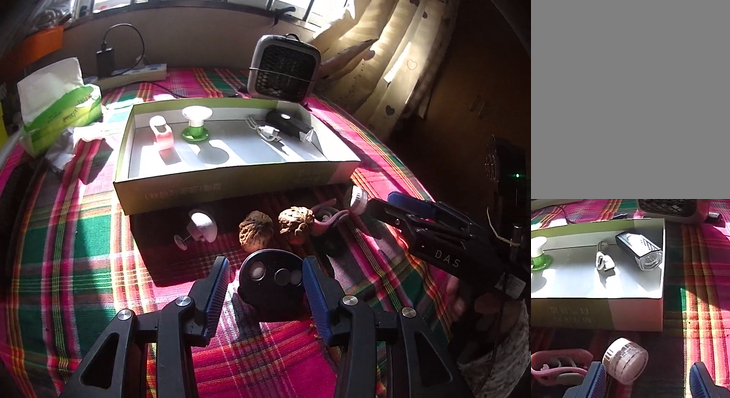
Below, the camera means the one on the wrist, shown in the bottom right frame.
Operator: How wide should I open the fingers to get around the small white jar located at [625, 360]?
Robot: 2.8 cm
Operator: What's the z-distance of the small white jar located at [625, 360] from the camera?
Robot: 13.6 cm
